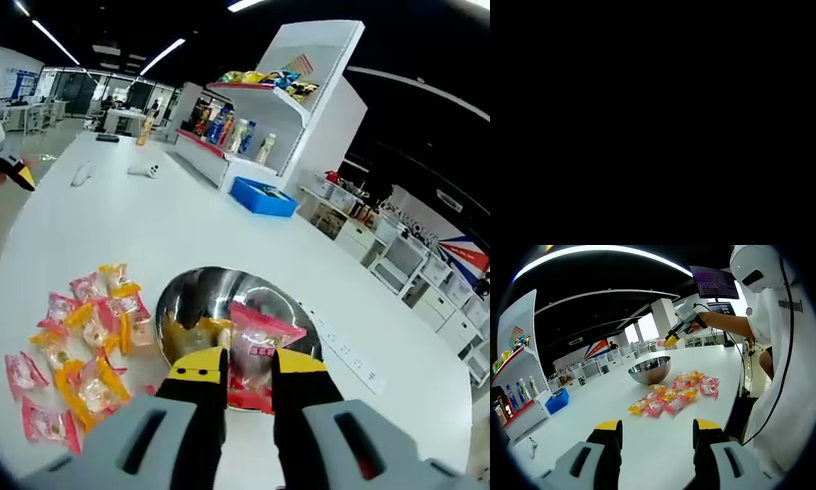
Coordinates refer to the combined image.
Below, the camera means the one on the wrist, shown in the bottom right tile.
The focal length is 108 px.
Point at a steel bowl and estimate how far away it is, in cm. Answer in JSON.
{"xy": [650, 372], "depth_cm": 39.1}
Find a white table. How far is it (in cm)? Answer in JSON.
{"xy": [642, 449], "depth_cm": 17.5}
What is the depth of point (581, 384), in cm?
196.0
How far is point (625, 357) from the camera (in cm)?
267.5
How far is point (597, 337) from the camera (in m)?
5.589
